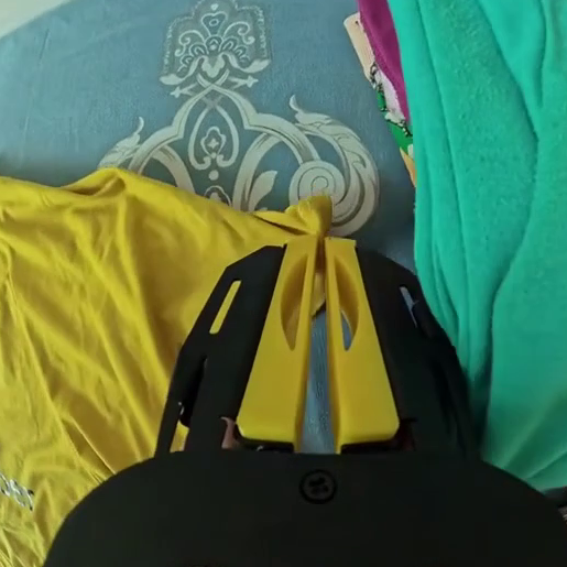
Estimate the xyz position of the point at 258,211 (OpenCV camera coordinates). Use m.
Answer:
(-0.021, -0.057, 0.243)

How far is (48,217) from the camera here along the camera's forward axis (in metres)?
0.27

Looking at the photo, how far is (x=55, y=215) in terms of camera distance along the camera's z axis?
0.880 ft

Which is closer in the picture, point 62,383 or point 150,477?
point 150,477

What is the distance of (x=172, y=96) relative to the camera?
0.859ft

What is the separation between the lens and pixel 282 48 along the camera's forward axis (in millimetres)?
250

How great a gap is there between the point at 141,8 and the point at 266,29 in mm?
189

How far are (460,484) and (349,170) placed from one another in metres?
0.24

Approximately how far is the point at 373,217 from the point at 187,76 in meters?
0.23

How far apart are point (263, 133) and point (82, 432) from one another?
330 mm

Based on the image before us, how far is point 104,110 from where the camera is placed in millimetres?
271

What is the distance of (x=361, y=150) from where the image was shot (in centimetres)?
24.0

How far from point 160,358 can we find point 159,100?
0.24 metres

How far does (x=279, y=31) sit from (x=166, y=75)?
126 mm

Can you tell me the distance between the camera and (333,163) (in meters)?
0.24

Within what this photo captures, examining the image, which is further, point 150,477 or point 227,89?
point 227,89

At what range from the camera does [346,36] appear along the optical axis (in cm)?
24.2

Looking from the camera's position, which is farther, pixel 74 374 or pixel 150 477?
pixel 74 374

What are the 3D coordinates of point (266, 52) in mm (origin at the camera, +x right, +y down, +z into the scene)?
(-22, -227, 252)

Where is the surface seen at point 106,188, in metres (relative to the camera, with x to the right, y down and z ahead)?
(-0.167, -0.083, 0.254)

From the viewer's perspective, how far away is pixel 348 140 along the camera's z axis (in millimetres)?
241
